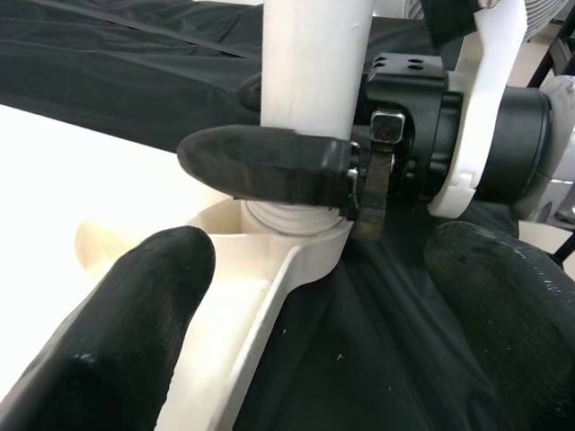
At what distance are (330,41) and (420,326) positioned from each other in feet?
0.41

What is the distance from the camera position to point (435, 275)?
96 millimetres

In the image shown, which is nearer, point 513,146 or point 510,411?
point 510,411

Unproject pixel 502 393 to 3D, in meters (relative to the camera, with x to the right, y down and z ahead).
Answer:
(0.039, 0.034, 0.068)

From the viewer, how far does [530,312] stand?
0.06 m

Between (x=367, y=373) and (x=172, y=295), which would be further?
(x=367, y=373)

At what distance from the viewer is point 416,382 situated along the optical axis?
0.480 feet

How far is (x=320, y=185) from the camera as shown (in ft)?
0.40

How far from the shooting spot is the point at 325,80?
0.12 m

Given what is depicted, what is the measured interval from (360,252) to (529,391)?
0.440 feet

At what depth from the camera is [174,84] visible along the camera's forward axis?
31.9 centimetres

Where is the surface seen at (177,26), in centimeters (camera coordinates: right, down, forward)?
(-13.9, -22.6, 43.9)

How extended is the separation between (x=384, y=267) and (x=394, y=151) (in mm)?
78

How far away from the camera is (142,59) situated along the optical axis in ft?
1.18

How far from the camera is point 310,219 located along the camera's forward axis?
149 mm

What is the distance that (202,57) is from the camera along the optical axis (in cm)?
37.5

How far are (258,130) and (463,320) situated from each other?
0.08 m

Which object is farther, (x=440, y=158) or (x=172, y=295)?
(x=440, y=158)

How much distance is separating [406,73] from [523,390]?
0.341 feet

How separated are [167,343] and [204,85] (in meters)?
0.29

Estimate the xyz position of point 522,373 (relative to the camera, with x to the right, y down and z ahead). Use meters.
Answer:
(0.040, 0.028, 0.064)

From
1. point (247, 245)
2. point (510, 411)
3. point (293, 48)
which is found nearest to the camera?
point (510, 411)

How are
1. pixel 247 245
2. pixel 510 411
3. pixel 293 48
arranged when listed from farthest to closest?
pixel 247 245 > pixel 293 48 > pixel 510 411
